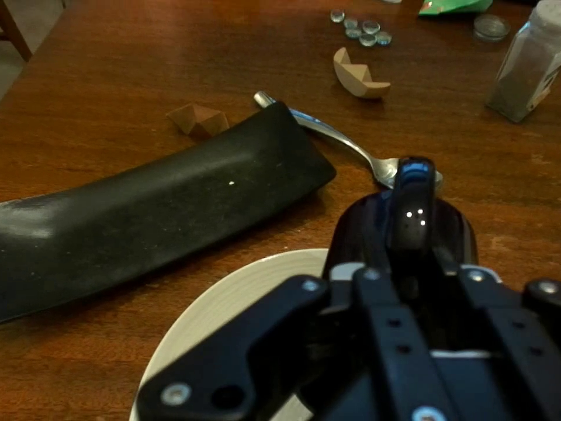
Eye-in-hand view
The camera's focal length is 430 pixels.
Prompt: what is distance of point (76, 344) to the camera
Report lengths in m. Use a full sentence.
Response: The camera is separated from point (76, 344) by 0.309 meters.

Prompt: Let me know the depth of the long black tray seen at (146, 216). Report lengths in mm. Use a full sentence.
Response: The depth of the long black tray seen at (146, 216) is 343 millimeters.

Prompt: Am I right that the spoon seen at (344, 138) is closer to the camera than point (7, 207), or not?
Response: no

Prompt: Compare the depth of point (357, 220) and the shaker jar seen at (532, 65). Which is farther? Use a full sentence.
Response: Of the two, point (357, 220) and the shaker jar seen at (532, 65), the farther is the shaker jar seen at (532, 65).

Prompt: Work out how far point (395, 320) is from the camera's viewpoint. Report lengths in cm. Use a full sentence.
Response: The depth of point (395, 320) is 9.6 centimeters.

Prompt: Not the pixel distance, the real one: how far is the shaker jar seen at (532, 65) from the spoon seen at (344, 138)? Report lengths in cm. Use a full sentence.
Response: Measured point to point, the shaker jar seen at (532, 65) and the spoon seen at (344, 138) are 18.4 centimeters apart.

